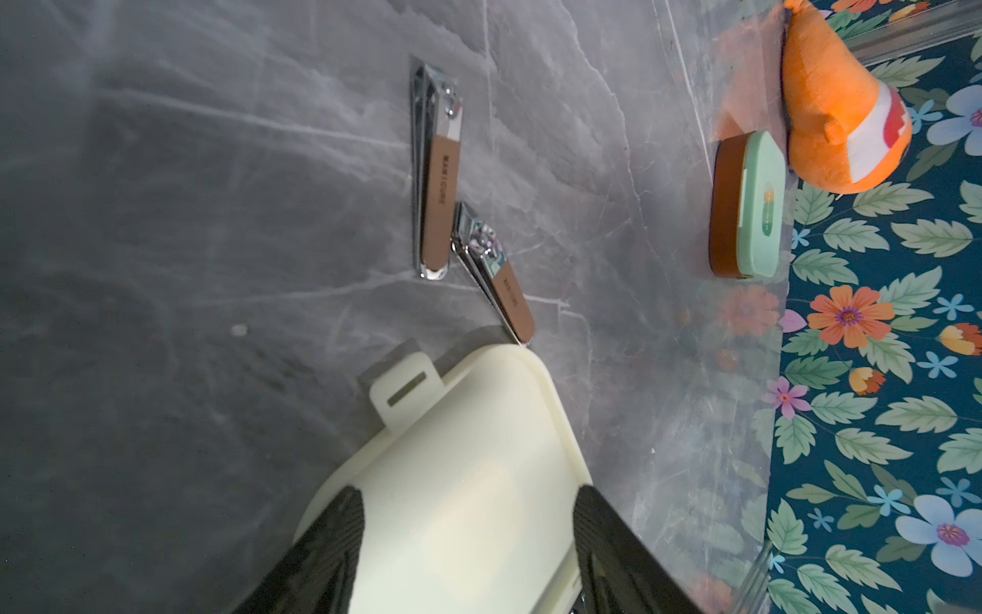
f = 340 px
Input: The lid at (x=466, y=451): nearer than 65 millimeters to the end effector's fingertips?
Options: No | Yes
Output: Yes
